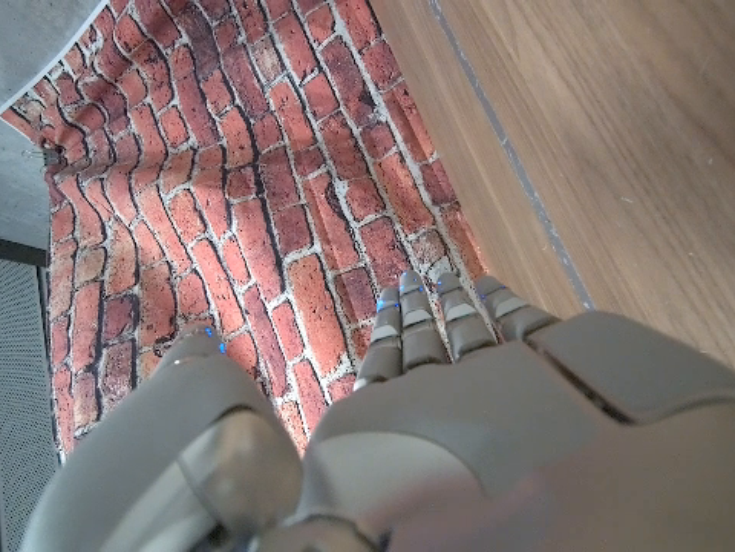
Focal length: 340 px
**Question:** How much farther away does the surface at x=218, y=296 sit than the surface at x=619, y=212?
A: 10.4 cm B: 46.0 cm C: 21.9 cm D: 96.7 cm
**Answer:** B

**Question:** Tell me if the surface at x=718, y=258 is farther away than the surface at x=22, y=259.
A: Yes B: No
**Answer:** B

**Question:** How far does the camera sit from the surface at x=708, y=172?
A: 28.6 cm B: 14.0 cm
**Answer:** B

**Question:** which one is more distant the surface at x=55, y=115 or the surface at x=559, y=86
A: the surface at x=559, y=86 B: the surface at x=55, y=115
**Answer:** B

